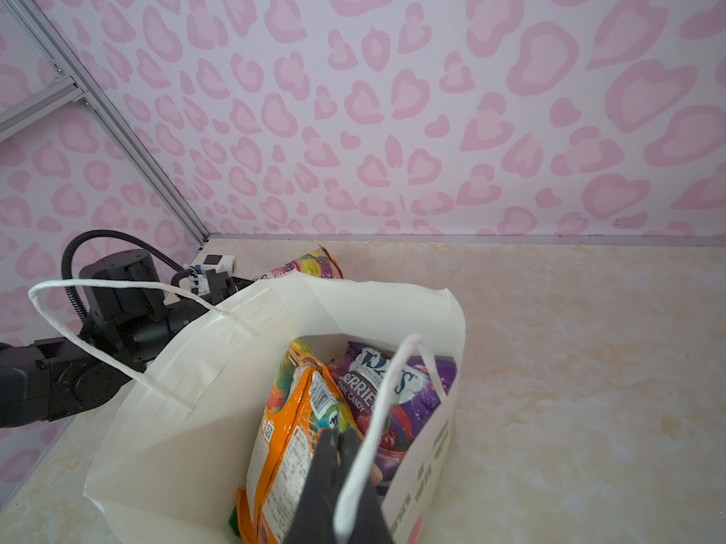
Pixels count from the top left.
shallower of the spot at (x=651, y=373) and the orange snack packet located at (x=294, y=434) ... the orange snack packet located at (x=294, y=434)
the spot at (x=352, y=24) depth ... 16 inches
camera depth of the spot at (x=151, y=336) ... 13 inches
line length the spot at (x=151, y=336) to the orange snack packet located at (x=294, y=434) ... 9 inches
